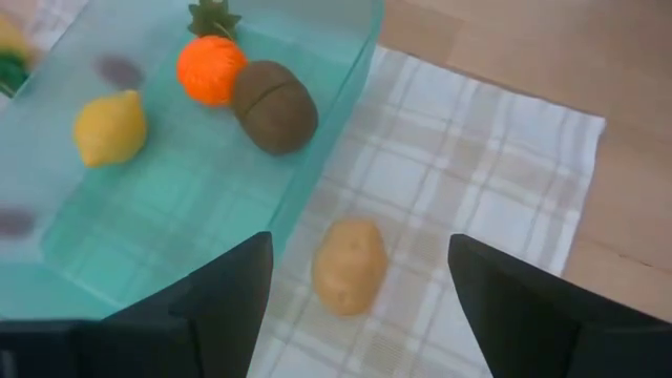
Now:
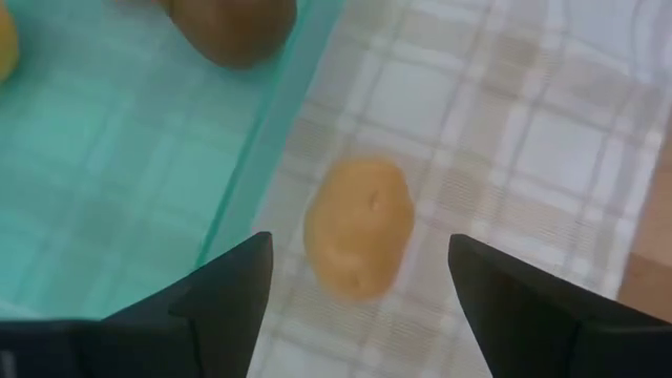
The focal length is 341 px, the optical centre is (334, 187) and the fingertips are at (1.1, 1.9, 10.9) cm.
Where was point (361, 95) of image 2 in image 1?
[359, 175]
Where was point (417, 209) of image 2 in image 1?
[393, 257]
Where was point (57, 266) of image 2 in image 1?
[146, 277]
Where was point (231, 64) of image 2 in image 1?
[274, 152]
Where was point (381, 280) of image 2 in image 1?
[361, 302]
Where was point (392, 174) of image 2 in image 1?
[371, 230]
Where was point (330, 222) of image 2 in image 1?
[328, 257]
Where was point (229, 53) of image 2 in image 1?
[274, 145]
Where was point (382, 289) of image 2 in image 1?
[362, 309]
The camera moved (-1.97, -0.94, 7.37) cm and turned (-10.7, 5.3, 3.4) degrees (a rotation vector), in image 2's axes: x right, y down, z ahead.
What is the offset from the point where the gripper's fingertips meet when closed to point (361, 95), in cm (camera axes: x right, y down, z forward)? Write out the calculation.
Same point in image 1: (359, 175)
Lens distortion: small
Without the rotation = (359, 175) rotated by (10.7, -5.3, -3.4) degrees = (325, 110)
Shift in x = 325 − 361 = -36 px
Pixels from centre = 325 − 334 = -9 px
Depth = (focal length × move right − pixels from centre × move ahead) ÷ shift = (341 × (-1.97) − (-9) × 7.37) ÷ (-36) = (-671.77 − (-66.33)) ÷ (-36) = -605.44 ÷ (-36) = 16.8 cm
Right of the camera = (x − centre x) × depth ÷ focal length = (361 − 334) × 16.8 ÷ 341 = 1.3 cm
Down from the camera = (y − centre y) × depth ÷ focal length = (95 − 187) × 16.8 ÷ 341 = -4.5 cm
Offset = (right, down, depth) − fingertips = (1.3, -4.5, 16.8) − (1.1, 1.9, 10.9) = (0.2, -6.4, 5.9) cm
Is that point where the fingertips would close? no
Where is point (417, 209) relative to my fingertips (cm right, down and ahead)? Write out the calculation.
Same point in image 1: (393, 257)
Lens distortion: small
Without the rotation = (393, 257) rotated by (10.7, -5.3, -3.4) degrees = (362, 189)
Shift in x = 362 − 417 = -55 px
Pixels from centre = 362 − 334 = 28 px
Depth = (focal length × move right − pixels from centre × move ahead) ÷ shift = (341 × (-1.97) − 28 × 7.37) ÷ (-55) = (-671.77 − 206.36) ÷ (-55) = -878.13 ÷ (-55) = 16.0 cm
Right of the camera = (x − centre x) × depth ÷ focal length = (417 − 334) × 16.0 ÷ 341 = 3.9 cm
Down from the camera = (y − centre y) × depth ÷ focal length = (209 − 187) × 16.0 ÷ 341 = 1.0 cm
Offset = (right, down, depth) − fingertips = (3.9, 1.0, 16.0) − (1.1, 1.9, 10.9) = (2.8, -0.9, 5.1) cm
Is that point where the fingertips would close? no
